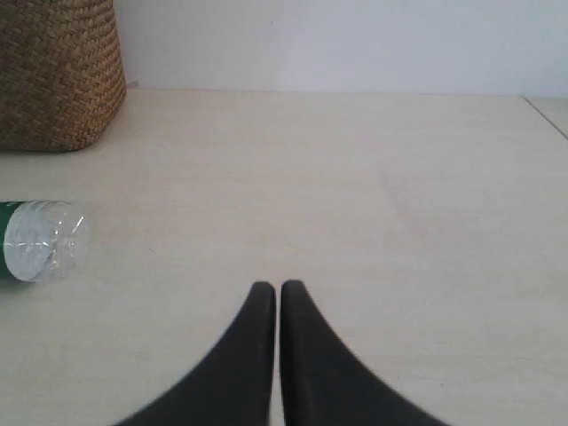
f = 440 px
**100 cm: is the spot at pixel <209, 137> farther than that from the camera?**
no

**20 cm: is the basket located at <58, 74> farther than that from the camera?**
yes

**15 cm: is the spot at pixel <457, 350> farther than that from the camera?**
yes

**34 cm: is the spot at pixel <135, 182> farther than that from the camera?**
yes

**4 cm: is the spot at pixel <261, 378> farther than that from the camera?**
yes

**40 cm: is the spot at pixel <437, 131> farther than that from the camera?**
yes

